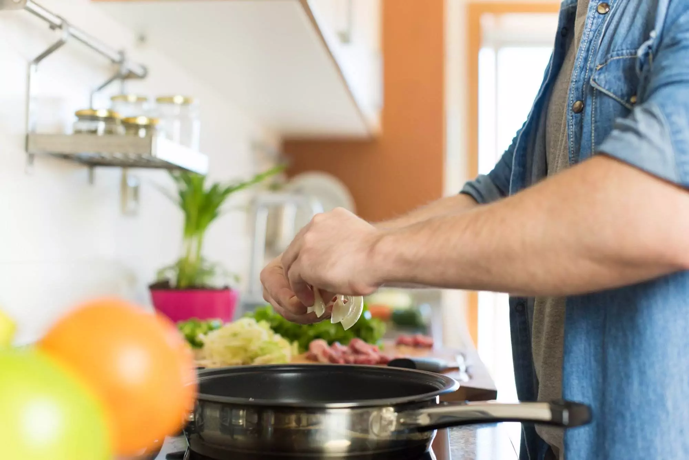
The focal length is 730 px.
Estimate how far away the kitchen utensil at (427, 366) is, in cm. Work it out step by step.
Edge pixels: (391, 359), (459, 369)
Physical size: about 9.8 cm
Apparent size = sqrt((459 - 391)^2 + (369 - 359)^2) = 69 px
Distance = focal length * physical size / apparent size = 730 * 9.8 / 69 = 103.7 cm
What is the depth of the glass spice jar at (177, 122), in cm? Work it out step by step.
Edge pixels: (179, 95), (179, 144)
Physical size: about 9.6 cm
Apparent size = 144 - 95 = 49 px
Distance = focal length * physical size / apparent size = 730 * 9.6 / 49 = 143.0 cm
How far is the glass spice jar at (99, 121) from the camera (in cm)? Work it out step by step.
Edge pixels: (73, 122), (120, 125)
Physical size: about 7.6 cm
Apparent size = sqrt((120 - 73)^2 + (125 - 122)^2) = 47 px
Distance = focal length * physical size / apparent size = 730 * 7.6 / 47 = 118.0 cm
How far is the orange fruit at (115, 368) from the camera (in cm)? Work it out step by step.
Edge pixels: (81, 305), (175, 432)
Physical size: about 7.2 cm
Apparent size = sqrt((175 - 81)^2 + (432 - 305)^2) = 158 px
Distance = focal length * physical size / apparent size = 730 * 7.2 / 158 = 33.3 cm
